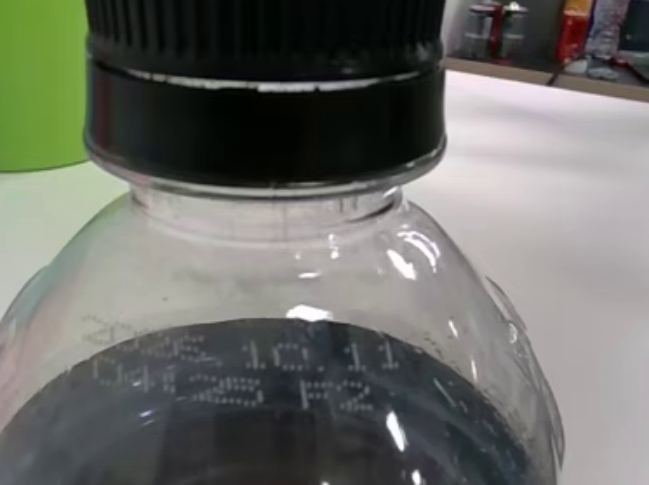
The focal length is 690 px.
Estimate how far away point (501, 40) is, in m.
1.491
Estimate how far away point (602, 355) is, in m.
0.324
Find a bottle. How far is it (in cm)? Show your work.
Location: (611, 2)
Edges: (595, 4), (625, 11)
Apparent size = √((625 - 595)² + (11 - 4)²) = 31 px
Real size ≈ 6.6 cm
Depth = focal length · real size / apparent size = 690 · 6.6 / 31 = 146.9 cm
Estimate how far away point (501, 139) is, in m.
0.612
